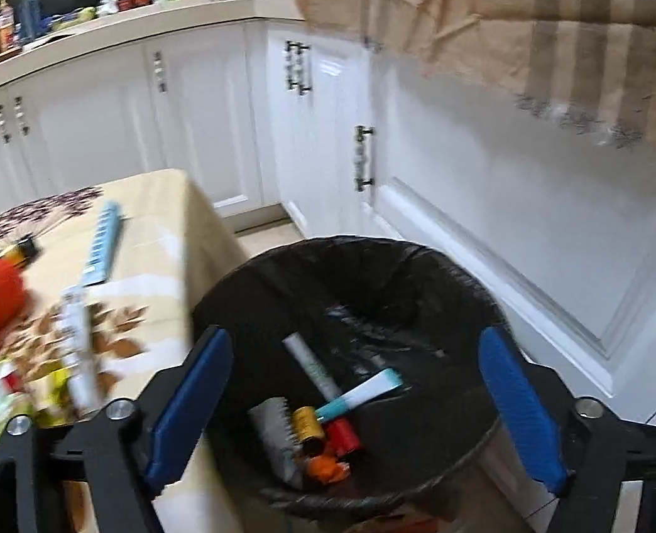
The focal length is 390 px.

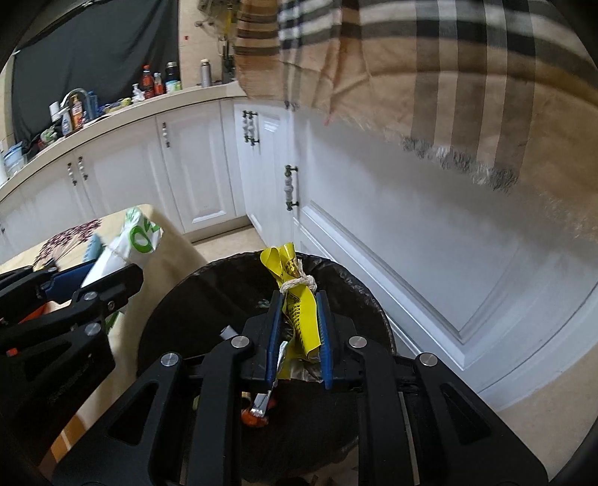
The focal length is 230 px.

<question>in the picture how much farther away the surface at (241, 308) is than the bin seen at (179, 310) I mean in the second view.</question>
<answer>around 63 millimetres</answer>
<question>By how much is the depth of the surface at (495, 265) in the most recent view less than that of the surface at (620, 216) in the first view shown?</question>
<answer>80 millimetres</answer>
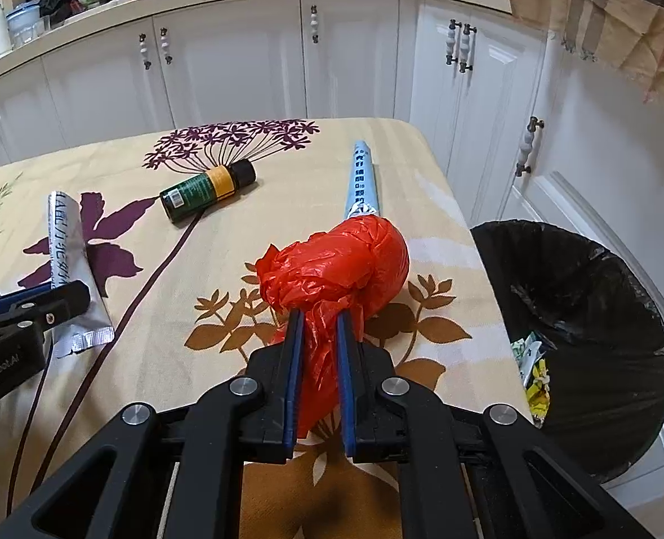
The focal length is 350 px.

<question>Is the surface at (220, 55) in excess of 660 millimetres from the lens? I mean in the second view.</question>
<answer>yep</answer>
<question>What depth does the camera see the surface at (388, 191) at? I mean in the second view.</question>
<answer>around 292 millimetres</answer>
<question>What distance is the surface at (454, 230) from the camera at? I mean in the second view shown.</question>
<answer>around 215 millimetres</answer>
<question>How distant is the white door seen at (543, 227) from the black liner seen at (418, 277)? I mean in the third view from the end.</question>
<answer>around 140 millimetres</answer>
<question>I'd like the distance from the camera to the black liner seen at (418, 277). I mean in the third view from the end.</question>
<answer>around 387 millimetres</answer>
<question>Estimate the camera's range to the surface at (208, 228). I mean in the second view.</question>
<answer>around 1186 millimetres</answer>
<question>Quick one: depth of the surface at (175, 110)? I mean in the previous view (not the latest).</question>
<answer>around 759 millimetres</answer>
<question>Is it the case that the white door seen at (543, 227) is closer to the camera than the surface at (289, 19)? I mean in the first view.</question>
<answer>yep</answer>
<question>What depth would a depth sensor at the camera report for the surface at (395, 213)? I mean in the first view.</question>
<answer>around 612 millimetres</answer>
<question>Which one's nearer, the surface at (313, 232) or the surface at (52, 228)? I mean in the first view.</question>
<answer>the surface at (52, 228)</answer>
